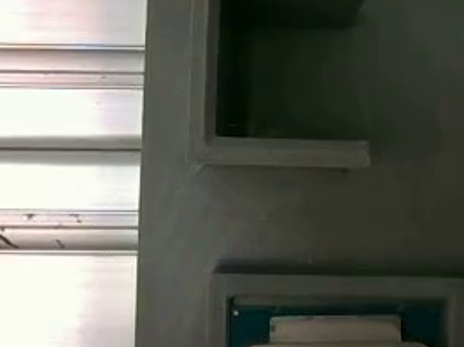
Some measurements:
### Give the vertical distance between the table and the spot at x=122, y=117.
0.000 m

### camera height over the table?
0.170 m

